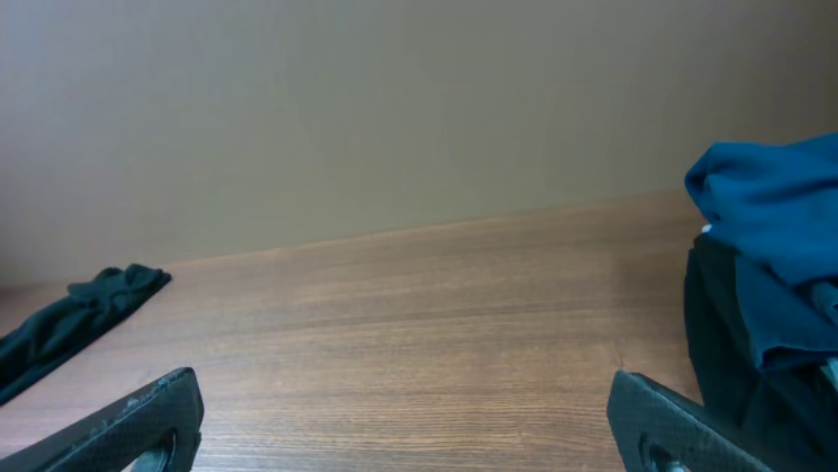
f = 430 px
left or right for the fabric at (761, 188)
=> Right
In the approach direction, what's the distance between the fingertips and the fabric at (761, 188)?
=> ~8.0in
